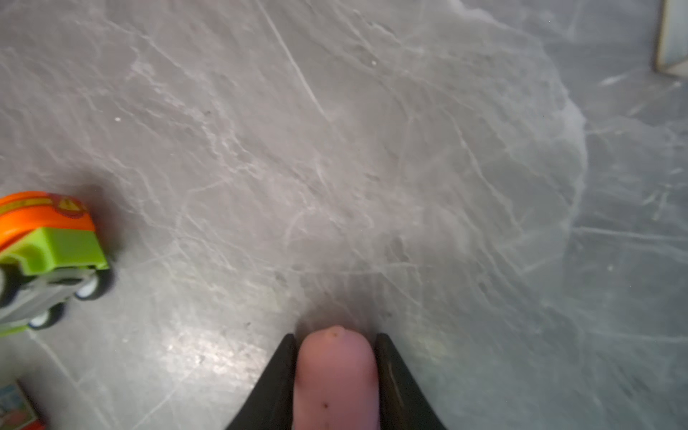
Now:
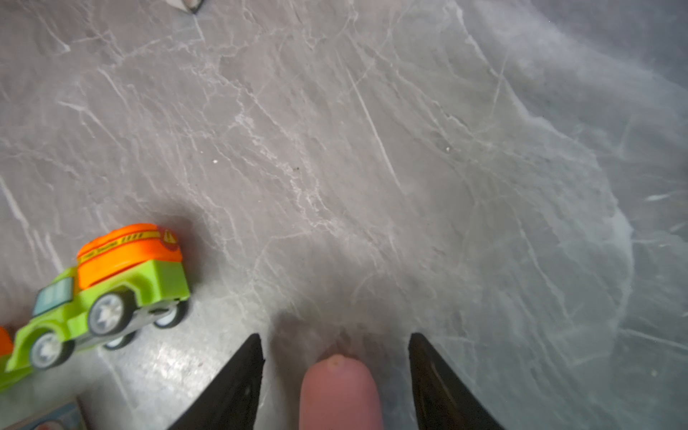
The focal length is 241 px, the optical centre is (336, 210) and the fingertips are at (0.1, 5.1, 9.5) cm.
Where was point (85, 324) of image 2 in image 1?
out of view
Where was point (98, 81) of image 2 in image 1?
out of view
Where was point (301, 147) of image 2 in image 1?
[209, 88]
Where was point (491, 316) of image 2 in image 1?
[434, 236]
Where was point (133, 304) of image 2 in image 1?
[17, 274]
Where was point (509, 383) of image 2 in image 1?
[457, 301]
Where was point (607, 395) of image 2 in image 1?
[560, 296]
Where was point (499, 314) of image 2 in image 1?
[443, 233]
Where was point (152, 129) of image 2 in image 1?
[42, 95]
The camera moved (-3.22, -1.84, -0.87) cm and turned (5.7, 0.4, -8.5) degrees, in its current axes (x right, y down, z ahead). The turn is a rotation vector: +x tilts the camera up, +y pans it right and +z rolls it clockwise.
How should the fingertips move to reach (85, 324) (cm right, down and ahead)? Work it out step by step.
Same point in image 1: out of view, so can't triangulate
Depth by eye: about 7.9 cm
Right of the camera: about -8.3 cm
Down from the camera: about 3.5 cm
Offset = (right, down, depth) - fingertips = (-8.3, 3.5, 7.9) - (0.1, 5.1, 9.5) = (-8.4, -1.6, -1.6) cm
If I closed now, would that point be between the fingertips? no
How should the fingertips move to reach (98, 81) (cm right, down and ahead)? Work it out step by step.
Same point in image 1: out of view, so can't triangulate
Depth by eye: about 12.4 cm
Right of the camera: about -12.3 cm
Down from the camera: about -6.2 cm
Offset = (right, down, depth) - fingertips = (-12.3, -6.2, 12.4) - (0.1, 5.1, 9.5) = (-12.4, -11.3, 2.9) cm
If I closed now, would that point be between the fingertips? no
